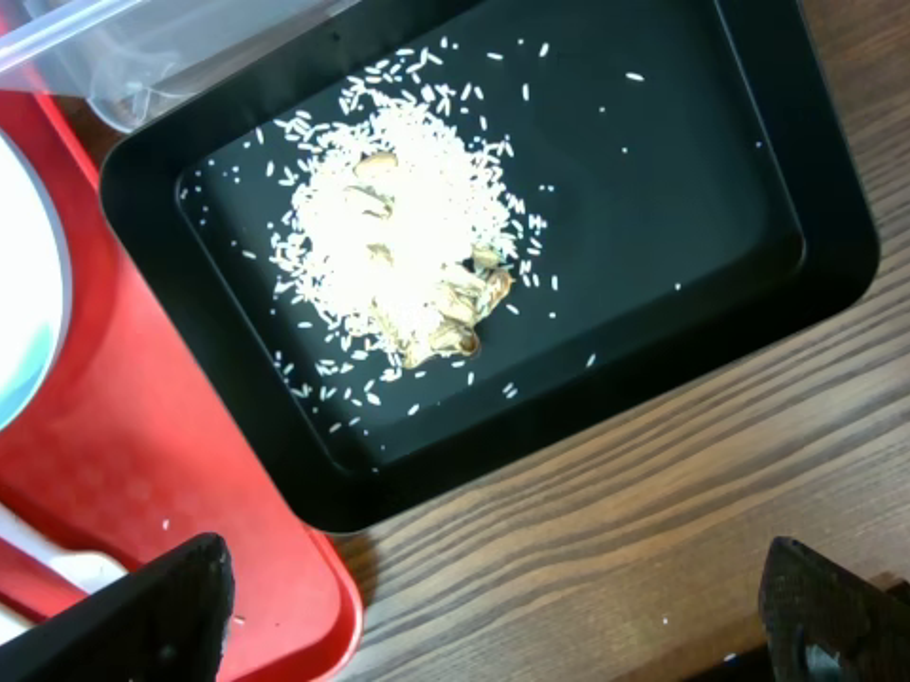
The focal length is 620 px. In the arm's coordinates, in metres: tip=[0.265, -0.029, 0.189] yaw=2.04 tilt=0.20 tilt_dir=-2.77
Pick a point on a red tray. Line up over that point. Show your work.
Red tray: pixel (124, 466)
Where the gripper would land: (488, 320)
Gap right in the image ≈ -0.181 m
Gap up in the image ≈ -0.076 m
Image right, in the arm's axes = (cos(yaw), sin(yaw)) = (cos(2.04), sin(2.04)) = (-0.452, 0.892)
Image up, in the arm's axes = (-sin(yaw), cos(yaw)) = (-0.892, -0.452)
Move = gap right × image right + gap up × image up = -0.181 × (-0.452, 0.892) + (-0.076) × (-0.892, -0.452) = (0.150, -0.127) m
New position = tip + move = (0.265, -0.029) + (0.150, -0.127) = (0.415, -0.156) m
Length of the move = √(0.150² + (-0.127)²) = 0.197 m
Lined up already (within 0.02 m)? 0.197 ≥ 0.02, so no
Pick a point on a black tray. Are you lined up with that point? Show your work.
Black tray: pixel (709, 237)
Where the gripper would land: (488, 320)
Gap right in the image ≈ 0.099 m
Gap up in the image ≈ 0.038 m
Image right, in the arm's axes = (cos(yaw), sin(yaw)) = (cos(2.04), sin(2.04)) = (-0.452, 0.892)
Image up, in the arm's axes = (-sin(yaw), cos(yaw)) = (-0.892, -0.452)
Move = gap right × image right + gap up × image up = 0.099 × (-0.452, 0.892) + 0.038 × (-0.892, -0.452) = (-0.079, 0.071) m
New position = tip + move = (0.265, -0.029) + (-0.079, 0.071) = (0.186, 0.042) m
Length of the move = √((-0.079)² + 0.071²) = 0.106 m
Lined up (within 0.02 m)? 0.106 ≥ 0.02, so no
